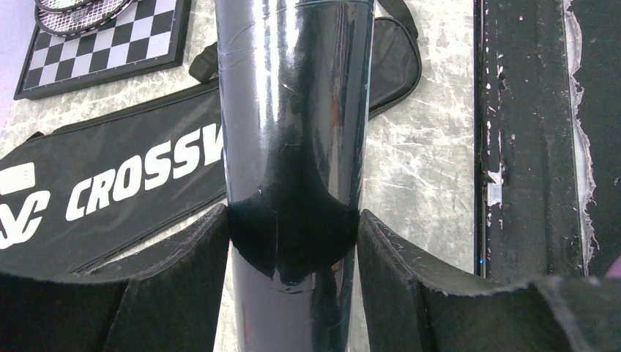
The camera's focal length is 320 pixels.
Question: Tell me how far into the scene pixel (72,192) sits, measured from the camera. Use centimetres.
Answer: approx. 41.9 centimetres

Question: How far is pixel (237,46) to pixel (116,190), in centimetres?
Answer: approx. 35.9 centimetres

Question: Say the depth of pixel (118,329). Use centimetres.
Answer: approx. 6.0 centimetres

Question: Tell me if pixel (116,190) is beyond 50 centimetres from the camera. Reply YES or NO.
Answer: NO

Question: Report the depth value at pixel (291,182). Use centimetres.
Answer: approx. 11.8 centimetres

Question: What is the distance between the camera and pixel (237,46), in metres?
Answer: approx. 0.113 metres

